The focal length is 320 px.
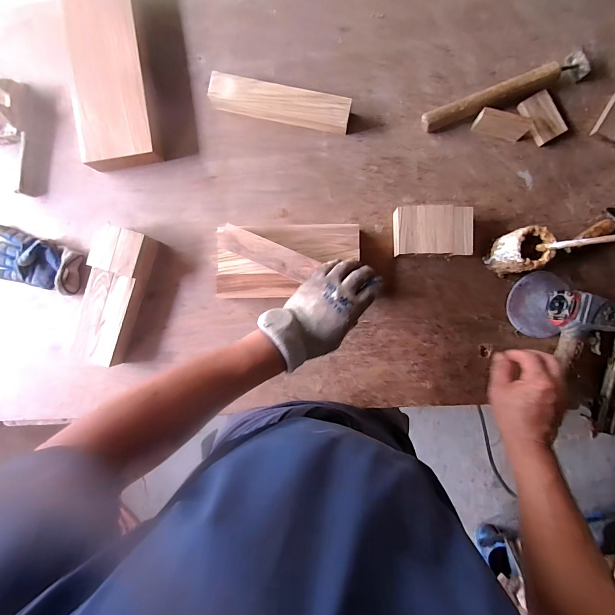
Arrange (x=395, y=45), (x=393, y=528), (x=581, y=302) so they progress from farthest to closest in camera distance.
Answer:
1. (x=395, y=45)
2. (x=581, y=302)
3. (x=393, y=528)

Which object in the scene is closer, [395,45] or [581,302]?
[581,302]

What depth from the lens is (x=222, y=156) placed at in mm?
606

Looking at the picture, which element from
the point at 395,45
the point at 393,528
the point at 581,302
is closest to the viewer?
the point at 393,528

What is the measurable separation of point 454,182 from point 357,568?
587 mm

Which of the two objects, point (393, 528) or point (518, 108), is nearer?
point (393, 528)

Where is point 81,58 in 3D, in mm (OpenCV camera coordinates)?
(-406, -447, 571)

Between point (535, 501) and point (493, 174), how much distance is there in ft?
1.70

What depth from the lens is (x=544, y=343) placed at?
58.3cm

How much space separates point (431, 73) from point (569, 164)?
11.47 inches

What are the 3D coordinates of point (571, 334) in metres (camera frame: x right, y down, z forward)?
(0.434, 0.044, 0.523)

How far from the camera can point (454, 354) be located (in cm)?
58.5

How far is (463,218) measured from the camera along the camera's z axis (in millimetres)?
535

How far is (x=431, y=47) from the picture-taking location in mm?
550

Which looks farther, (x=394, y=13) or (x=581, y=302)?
(x=394, y=13)

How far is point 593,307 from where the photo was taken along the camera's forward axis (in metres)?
0.50

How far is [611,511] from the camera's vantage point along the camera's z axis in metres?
1.15

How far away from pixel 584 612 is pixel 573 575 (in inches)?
1.10

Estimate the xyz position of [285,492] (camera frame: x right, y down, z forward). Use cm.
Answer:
(-1.6, 13.0, 22.4)

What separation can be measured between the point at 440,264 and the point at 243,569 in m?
0.55

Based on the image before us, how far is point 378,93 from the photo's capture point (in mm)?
575

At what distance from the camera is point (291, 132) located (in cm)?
59.3

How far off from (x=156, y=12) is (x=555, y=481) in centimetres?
95.7
